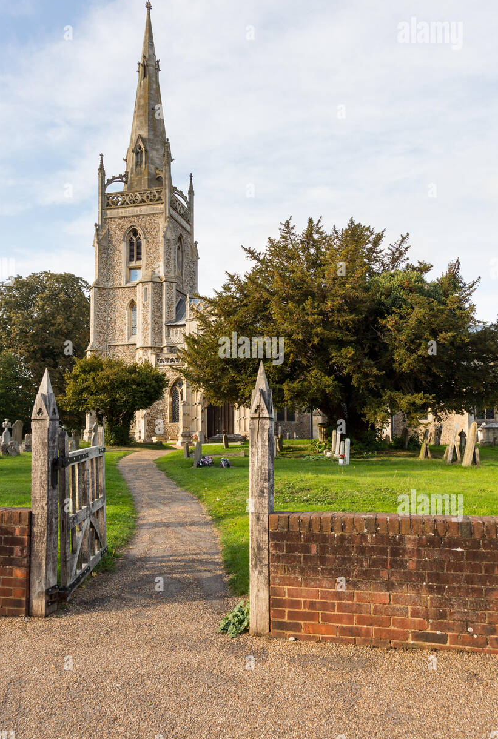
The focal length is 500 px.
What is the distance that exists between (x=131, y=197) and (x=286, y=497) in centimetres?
4256

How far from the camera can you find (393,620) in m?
4.12

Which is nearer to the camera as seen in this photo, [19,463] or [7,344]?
[19,463]

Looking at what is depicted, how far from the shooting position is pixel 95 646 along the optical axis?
14.1ft

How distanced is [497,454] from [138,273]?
1361 inches

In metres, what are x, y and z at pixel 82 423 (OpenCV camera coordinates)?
(-14.04, 4.59, 42.31)

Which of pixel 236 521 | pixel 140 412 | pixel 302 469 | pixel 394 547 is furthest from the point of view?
pixel 140 412

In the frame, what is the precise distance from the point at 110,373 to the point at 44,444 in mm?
23423

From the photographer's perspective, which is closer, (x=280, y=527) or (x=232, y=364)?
(x=280, y=527)

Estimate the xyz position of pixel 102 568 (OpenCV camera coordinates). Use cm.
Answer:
(-188, 256, 640)

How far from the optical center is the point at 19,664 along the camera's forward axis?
396 cm

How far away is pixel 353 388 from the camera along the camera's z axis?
68.5 feet

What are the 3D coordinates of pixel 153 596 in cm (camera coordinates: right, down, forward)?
(-104, 250, 546)

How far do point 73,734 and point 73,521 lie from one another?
102 inches

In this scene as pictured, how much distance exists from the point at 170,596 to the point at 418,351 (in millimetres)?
14804

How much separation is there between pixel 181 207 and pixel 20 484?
4103 cm

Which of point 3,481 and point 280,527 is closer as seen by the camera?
point 280,527

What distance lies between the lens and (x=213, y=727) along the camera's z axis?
3.06 metres

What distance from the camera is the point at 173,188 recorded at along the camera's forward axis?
4744cm

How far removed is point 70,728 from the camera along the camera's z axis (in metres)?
3.10

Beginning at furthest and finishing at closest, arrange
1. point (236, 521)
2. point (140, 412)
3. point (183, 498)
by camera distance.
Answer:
point (140, 412) > point (183, 498) > point (236, 521)

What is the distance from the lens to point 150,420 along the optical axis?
40728 millimetres

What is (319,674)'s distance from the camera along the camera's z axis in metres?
3.72
